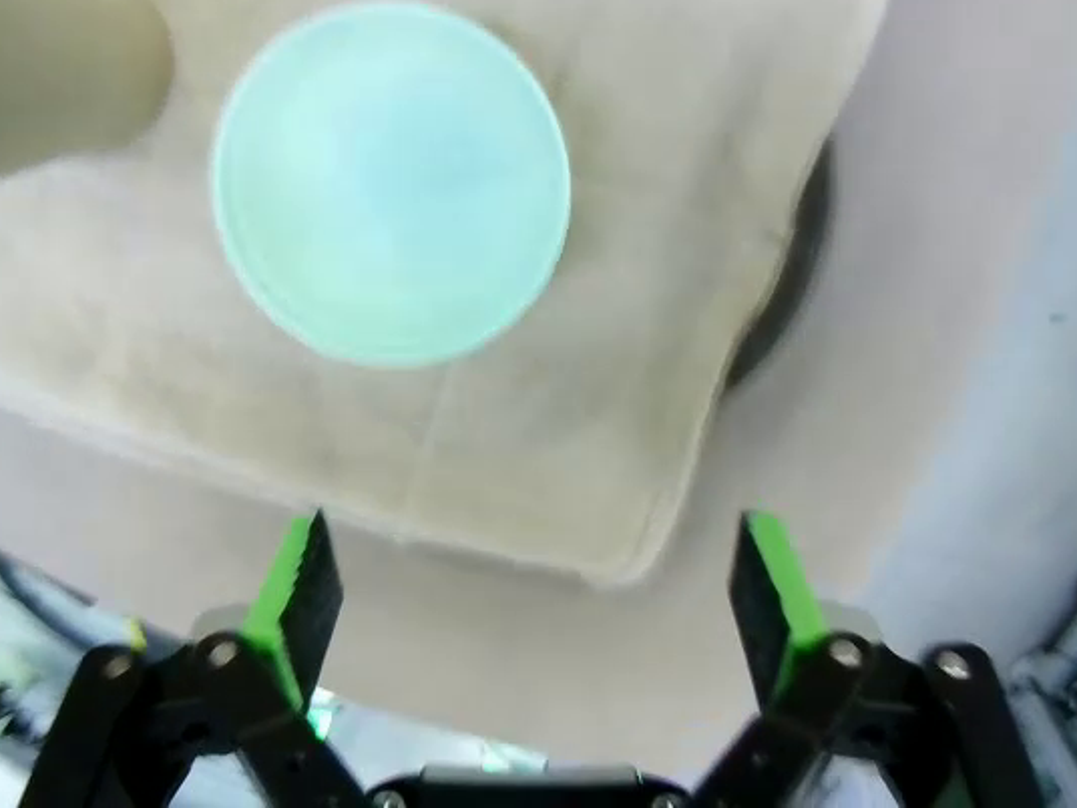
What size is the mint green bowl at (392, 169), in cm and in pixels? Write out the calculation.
Physical size ≈ 11.9 cm
Edges: (340, 9), (441, 361)
Apparent size = √((441 - 340)² + (361 - 9)²) = 366 px
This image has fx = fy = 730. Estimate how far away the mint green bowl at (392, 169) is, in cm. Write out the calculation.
Distance from the camera = focal length × physical size / apparent size = 730 × 11.9 / 366 = 23.7 cm
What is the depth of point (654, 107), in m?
0.248
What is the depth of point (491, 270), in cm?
25.3
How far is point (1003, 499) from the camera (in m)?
1.269
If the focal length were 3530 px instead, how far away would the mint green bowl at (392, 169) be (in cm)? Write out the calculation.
Distance from the camera = focal length × physical size / apparent size = 3530 × 11.9 / 366 = 114.8 cm
